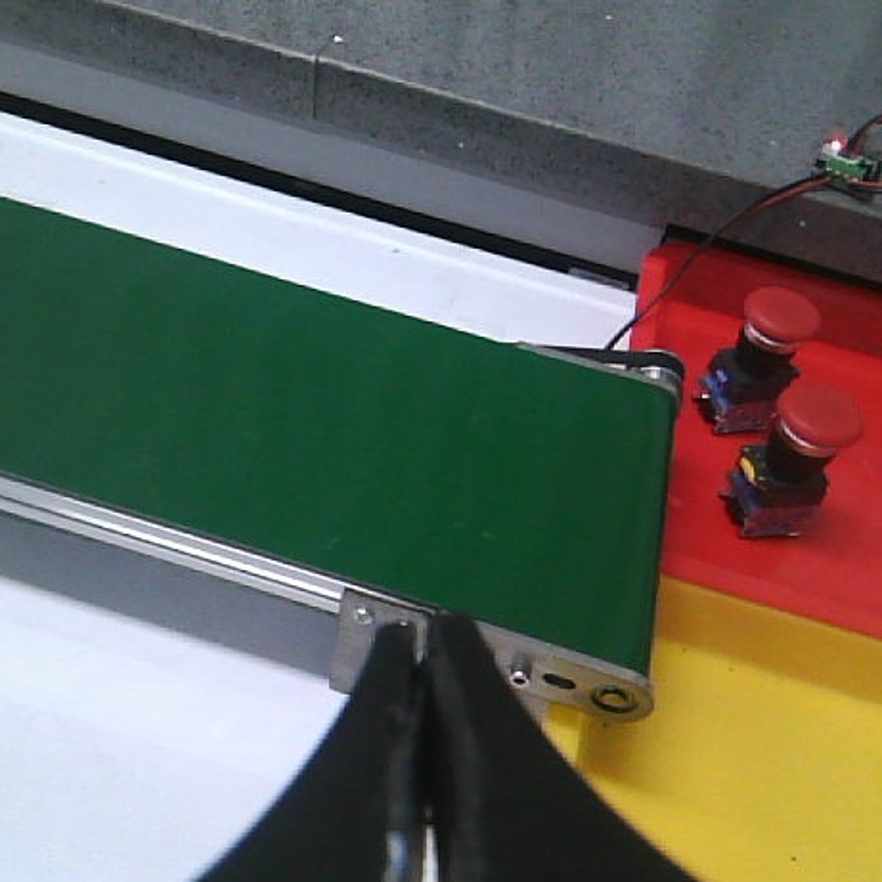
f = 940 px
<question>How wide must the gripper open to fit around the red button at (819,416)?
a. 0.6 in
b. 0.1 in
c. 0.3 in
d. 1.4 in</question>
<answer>d</answer>
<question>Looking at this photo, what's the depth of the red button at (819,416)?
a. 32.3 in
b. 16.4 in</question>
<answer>b</answer>
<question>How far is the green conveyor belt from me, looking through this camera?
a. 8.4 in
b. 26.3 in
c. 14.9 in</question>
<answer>c</answer>
